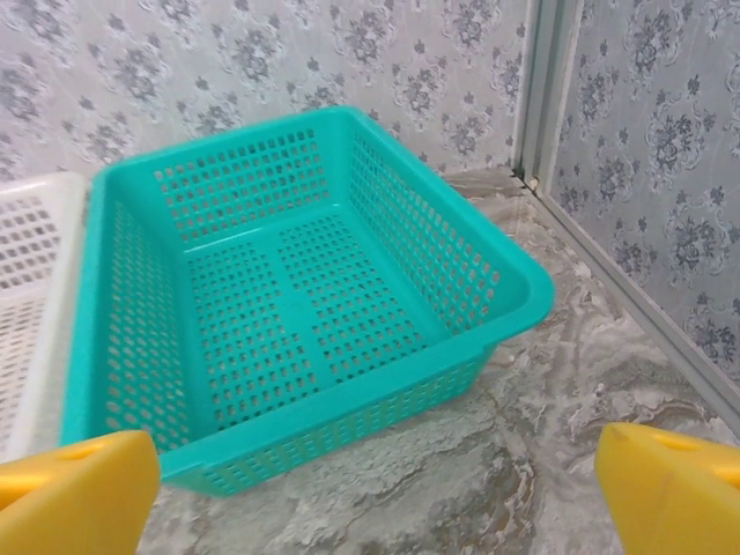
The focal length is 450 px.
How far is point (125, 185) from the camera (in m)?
0.42
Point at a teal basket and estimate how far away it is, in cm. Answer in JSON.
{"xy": [291, 289], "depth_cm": 42.5}
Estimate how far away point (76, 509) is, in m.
0.07
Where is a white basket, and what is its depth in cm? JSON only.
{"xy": [42, 208], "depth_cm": 42.7}
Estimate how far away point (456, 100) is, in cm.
52.9
